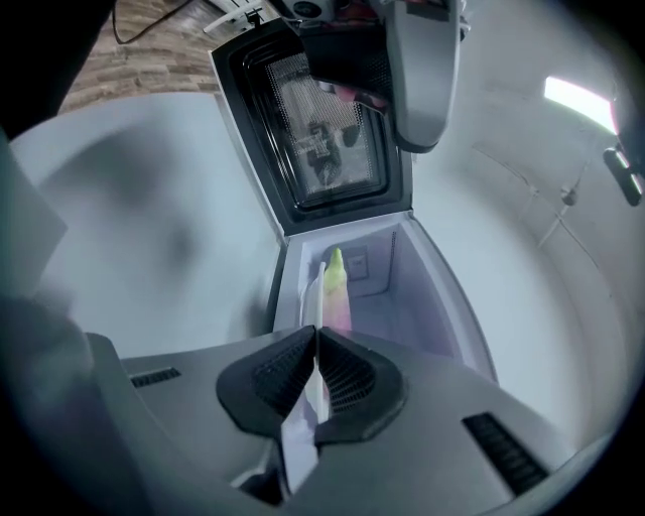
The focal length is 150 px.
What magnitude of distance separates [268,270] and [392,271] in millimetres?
275

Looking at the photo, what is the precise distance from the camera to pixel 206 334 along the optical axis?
111 millimetres

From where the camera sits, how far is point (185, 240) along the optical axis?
0.112 m

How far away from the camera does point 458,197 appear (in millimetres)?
1478

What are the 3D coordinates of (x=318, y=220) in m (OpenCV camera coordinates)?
(-0.003, -0.060, 0.263)

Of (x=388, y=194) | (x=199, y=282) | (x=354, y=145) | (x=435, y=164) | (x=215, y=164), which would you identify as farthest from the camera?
(x=435, y=164)

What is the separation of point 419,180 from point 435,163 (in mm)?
480

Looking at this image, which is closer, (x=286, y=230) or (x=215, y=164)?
(x=215, y=164)

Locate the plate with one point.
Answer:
(310,297)

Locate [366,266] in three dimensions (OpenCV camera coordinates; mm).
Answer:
(116, 31, 378)

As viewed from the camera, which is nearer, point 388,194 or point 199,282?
point 199,282

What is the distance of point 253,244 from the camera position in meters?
0.216

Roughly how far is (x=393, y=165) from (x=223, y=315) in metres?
0.297

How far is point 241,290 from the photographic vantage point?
17.3 cm

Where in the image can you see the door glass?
(328, 132)

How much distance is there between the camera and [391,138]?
0.175 metres

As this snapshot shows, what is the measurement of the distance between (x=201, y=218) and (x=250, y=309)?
0.405 ft

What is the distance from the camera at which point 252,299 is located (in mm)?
188

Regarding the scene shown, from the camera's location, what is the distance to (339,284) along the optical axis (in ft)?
0.506
